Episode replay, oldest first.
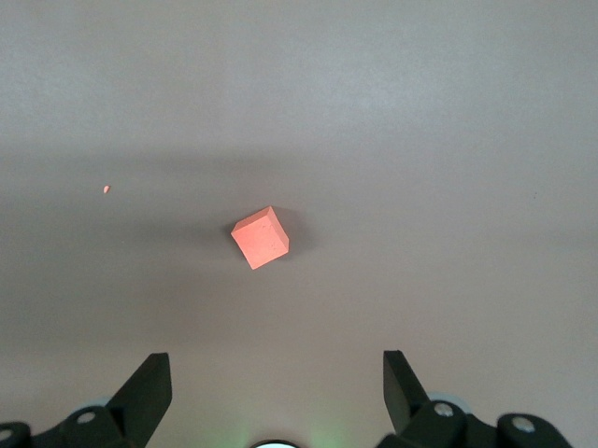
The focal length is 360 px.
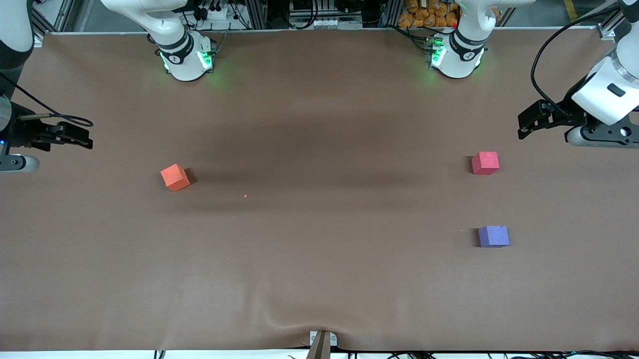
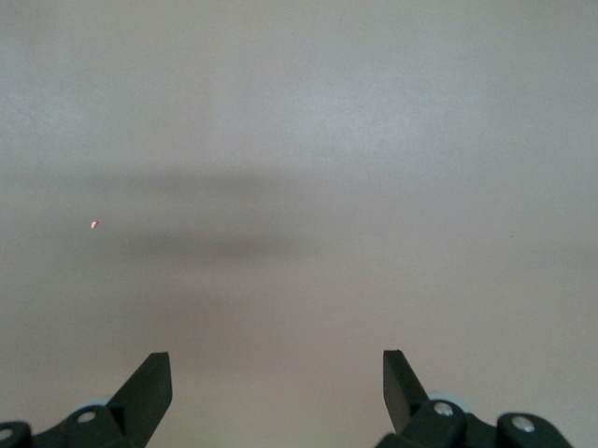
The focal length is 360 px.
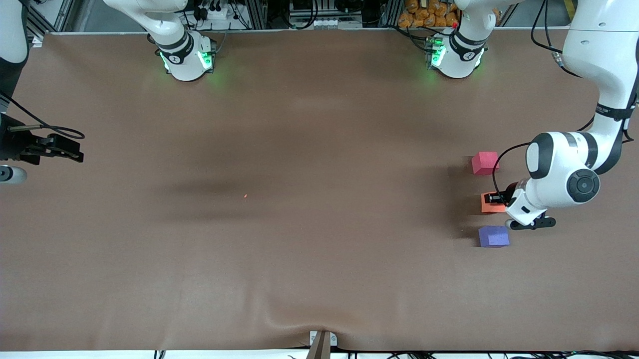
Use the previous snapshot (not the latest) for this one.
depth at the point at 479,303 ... 59cm
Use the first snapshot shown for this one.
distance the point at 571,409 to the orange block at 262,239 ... 64cm
